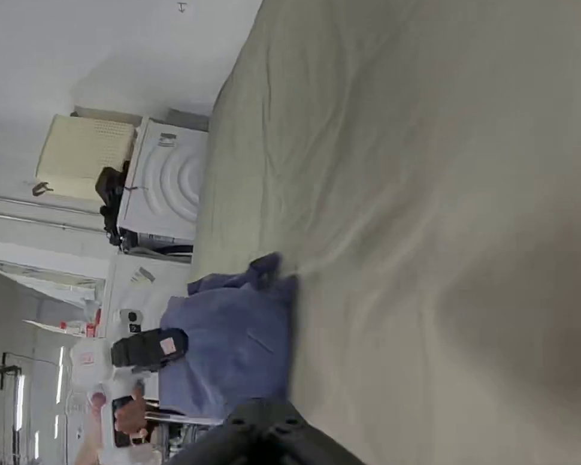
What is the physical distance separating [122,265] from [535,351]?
1363 millimetres

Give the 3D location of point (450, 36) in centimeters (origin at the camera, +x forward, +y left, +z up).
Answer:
(15.7, -9.0, 10.9)

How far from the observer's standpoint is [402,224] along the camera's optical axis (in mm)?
183

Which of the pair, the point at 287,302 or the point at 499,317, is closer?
the point at 499,317

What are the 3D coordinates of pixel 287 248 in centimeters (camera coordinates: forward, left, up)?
(34.3, 0.3, -1.6)

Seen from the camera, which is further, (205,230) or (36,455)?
(36,455)

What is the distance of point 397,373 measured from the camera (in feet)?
0.542

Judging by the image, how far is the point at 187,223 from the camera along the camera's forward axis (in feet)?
4.526

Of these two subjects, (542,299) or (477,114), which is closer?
(542,299)

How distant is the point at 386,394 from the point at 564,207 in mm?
130

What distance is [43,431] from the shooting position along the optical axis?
12.720ft

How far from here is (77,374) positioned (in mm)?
392

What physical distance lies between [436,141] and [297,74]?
28.4 centimetres

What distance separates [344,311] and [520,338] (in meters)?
0.133

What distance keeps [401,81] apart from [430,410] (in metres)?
0.189

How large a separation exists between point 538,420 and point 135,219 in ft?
4.638

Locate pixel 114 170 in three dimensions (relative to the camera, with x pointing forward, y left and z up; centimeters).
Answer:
(138.5, 78.5, 28.8)

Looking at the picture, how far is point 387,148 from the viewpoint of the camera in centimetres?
20.6

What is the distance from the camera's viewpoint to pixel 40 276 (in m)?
2.629

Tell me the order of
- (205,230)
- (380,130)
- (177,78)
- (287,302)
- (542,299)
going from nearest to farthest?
1. (542,299)
2. (380,130)
3. (287,302)
4. (205,230)
5. (177,78)

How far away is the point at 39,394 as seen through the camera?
4119 mm

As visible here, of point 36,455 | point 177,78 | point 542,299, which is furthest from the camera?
point 36,455

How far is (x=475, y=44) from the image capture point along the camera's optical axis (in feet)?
0.460
